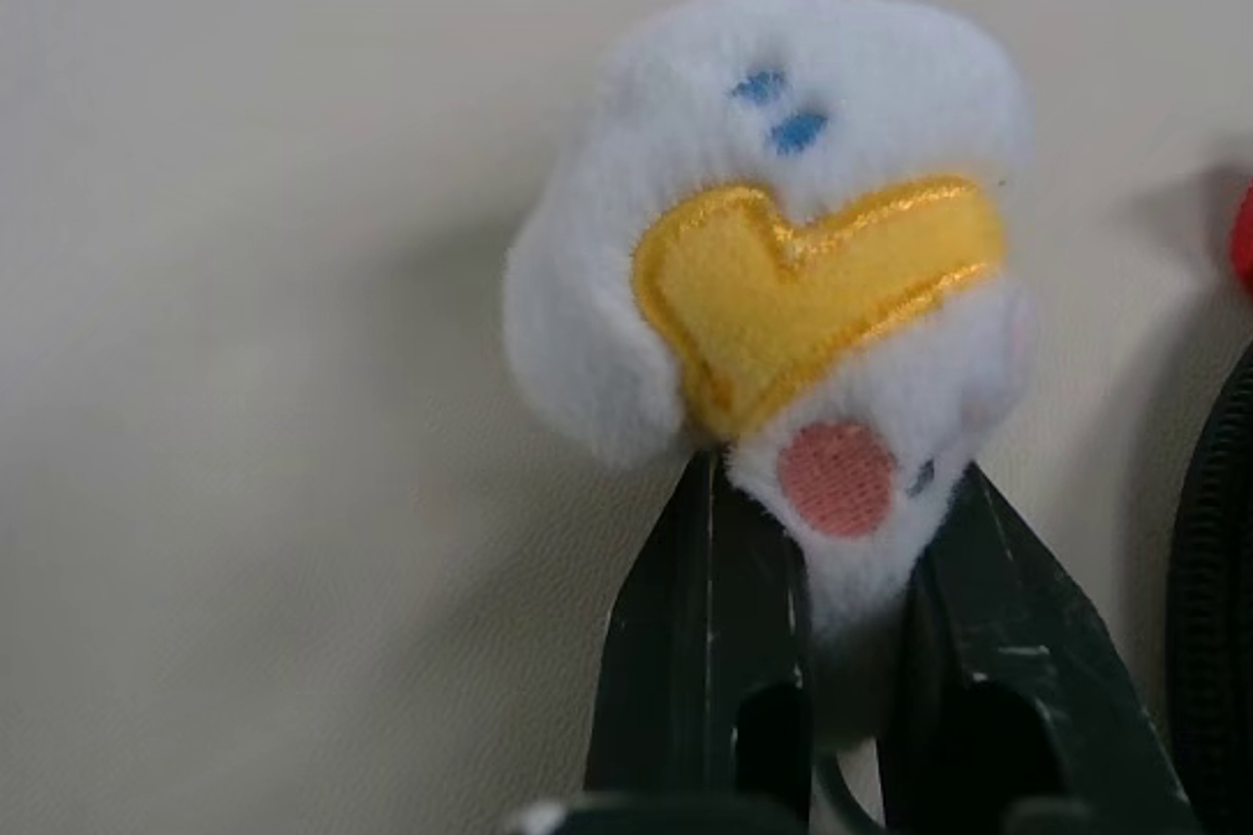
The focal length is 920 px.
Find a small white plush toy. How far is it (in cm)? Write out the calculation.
Position in the image: (777, 220)
Opposite edges: (526, 222), (994, 421)
Size in pixels = sqrt((994 - 526)^2 + (421 - 222)^2) = 509 px
Physical size ≈ 4.2 cm
Distance = focal length * physical size / size in pixels = 920 * 4.2 / 509 = 7.6 cm
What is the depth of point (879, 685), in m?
0.072
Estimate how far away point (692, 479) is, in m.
0.076
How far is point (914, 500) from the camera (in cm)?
6.9
